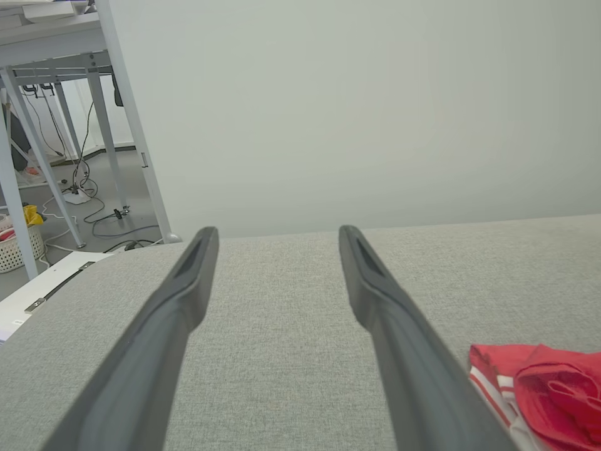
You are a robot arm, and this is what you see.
Question: depth of the surface at (82,114)
Give it in meters. Return JSON.
Answer: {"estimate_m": 2.514}

Question: depth of the surface at (88,119)
Give it in meters. Return JSON.
Answer: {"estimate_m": 2.536}

Question: depth of the surface at (154,428)
Give it in meters. Return JSON.
Answer: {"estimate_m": 0.057}

Question: depth of the surface at (49,337)
Give it in meters. Return JSON.
Answer: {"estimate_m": 0.312}

Question: depth of the surface at (231,354)
Give it in meters. Return JSON.
Answer: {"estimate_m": 0.276}

Question: depth of the surface at (66,398)
Give it in meters. Return JSON.
Answer: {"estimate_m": 0.243}

